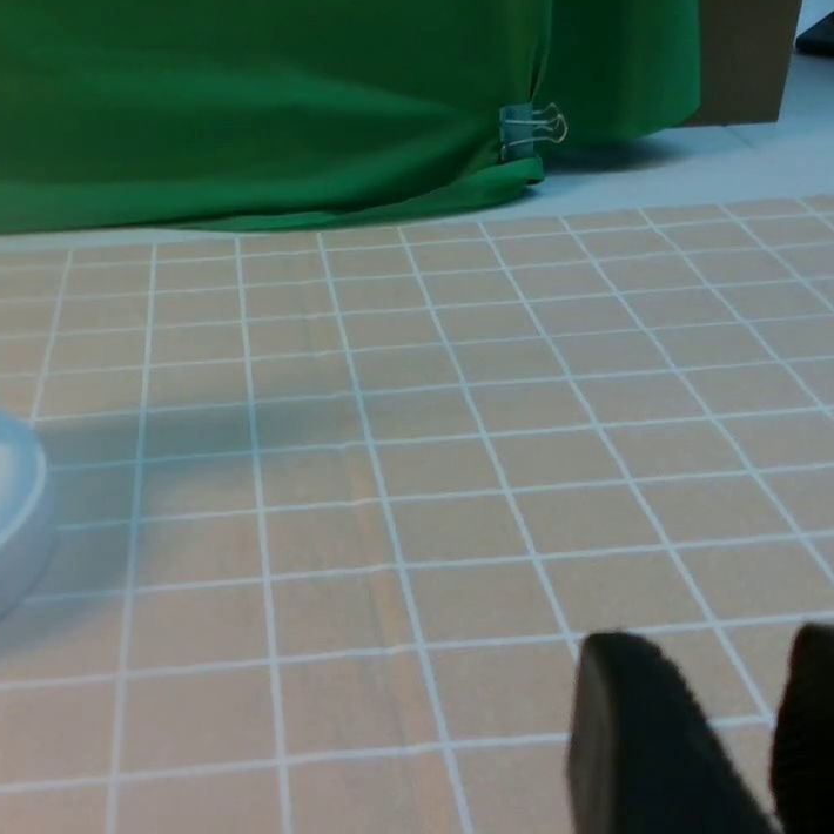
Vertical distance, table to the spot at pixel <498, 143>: 32 mm.
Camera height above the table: 251 mm.
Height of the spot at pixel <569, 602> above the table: 0 mm.
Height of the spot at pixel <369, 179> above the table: 19 mm.
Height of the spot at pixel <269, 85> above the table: 75 mm.
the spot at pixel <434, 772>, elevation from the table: 0 mm.
